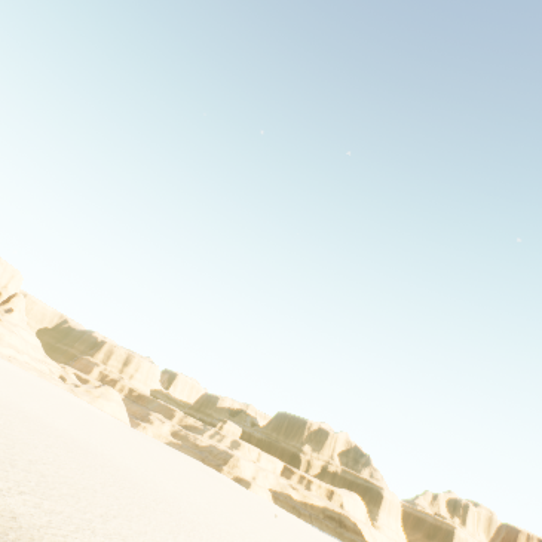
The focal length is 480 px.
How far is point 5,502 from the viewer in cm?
964

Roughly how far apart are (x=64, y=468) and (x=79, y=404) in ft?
216

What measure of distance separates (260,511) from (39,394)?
2861 centimetres

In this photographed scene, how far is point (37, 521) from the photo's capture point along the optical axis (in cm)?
961

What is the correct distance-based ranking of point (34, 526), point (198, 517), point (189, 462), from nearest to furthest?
point (34, 526) → point (198, 517) → point (189, 462)

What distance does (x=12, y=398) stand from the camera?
30.5 meters

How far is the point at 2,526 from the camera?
27.3 ft

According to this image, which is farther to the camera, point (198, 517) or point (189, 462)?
point (189, 462)

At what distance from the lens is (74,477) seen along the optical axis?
1626 cm

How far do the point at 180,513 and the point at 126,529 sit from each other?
9135 mm

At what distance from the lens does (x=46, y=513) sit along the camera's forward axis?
34.6 ft

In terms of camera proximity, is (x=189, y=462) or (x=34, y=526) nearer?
(x=34, y=526)

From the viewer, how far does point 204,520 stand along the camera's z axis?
918 inches

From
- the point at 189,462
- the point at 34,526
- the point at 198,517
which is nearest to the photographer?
the point at 34,526

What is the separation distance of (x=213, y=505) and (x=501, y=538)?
67.0 metres

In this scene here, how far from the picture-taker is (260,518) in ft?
146

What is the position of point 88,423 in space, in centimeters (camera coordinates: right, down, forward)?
(-1816, 1499, 4541)

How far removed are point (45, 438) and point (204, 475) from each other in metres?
51.2

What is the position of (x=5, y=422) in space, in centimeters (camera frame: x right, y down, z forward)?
(-1151, 651, 1955)

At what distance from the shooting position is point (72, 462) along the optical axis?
18886mm

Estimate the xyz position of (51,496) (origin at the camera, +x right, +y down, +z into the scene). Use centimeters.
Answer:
(-582, 591, 1209)

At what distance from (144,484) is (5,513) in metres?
16.5
